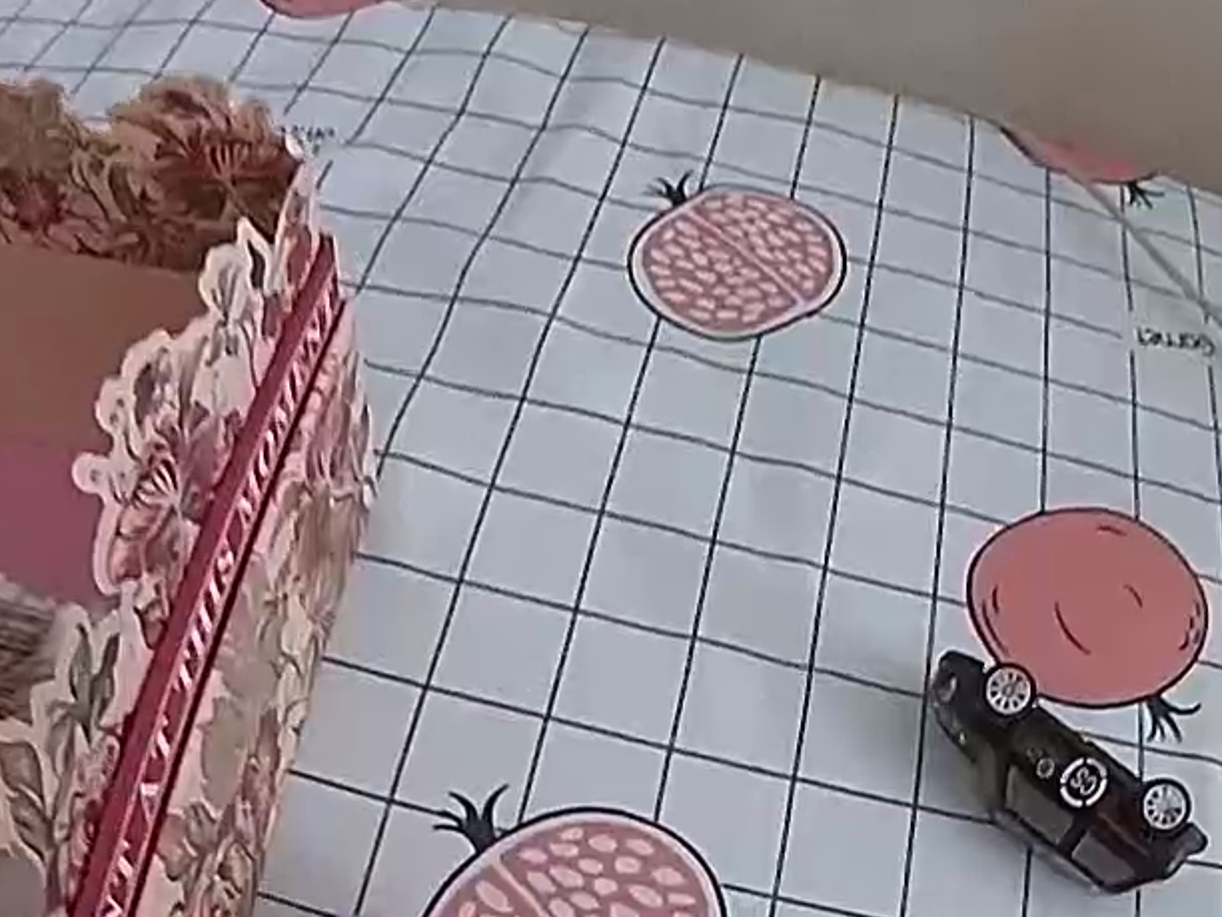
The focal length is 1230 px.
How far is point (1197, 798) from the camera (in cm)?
29.8
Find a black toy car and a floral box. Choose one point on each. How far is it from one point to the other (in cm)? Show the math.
Black toy car: pixel (1065, 792), depth ~ 26.1 cm
Floral box: pixel (122, 296), depth ~ 23.6 cm
Difference in the image plane ~ 23.3 cm
Depth difference = 26.1 - 23.6 = 2.5 cm
Distance = sqrt(difference in the image plane**2 + depth difference**2) = sqrt(23.3**2 + 2.5**2) = 23.4 cm
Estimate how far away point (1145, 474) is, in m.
0.350
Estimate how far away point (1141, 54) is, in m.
0.450
